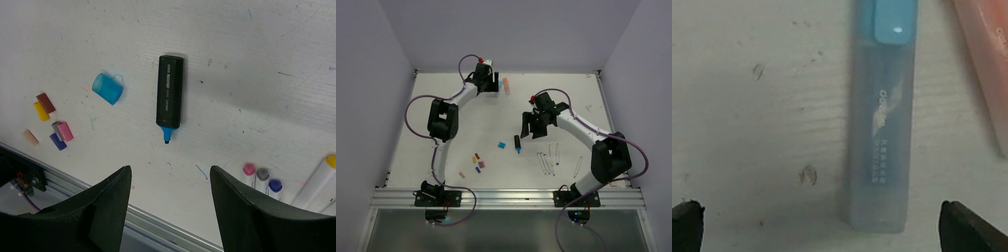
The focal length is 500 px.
(1) Where along the depth axis is the blue marker located at (880, 112), counting from the camera?
Solution: I'd say 19.0 centimetres.
(2) Could you estimate how far point (911, 181) is from the camera?
Solution: Somewhere near 20.5 centimetres.
(3) From where this photo was taken, how far away is the salmon marker located at (995, 61)?
Solution: 19.7 centimetres or so.
(4) How far is point (717, 121) from me, looking through this camera?
Solution: Approximately 19.3 centimetres.
(5) Point (813, 120) is how far from the camera?
Solution: Depth: 19.9 centimetres.
(6) How far are the salmon marker located at (995, 61) and point (684, 189) from each other?
Solution: Best guess: 13.2 centimetres.
(7) Please tell me the depth of point (999, 0) as seen from the camera.
Solution: 19.5 centimetres.
(8) Camera-to-point (876, 42) range?
Solution: It's 18.9 centimetres away.
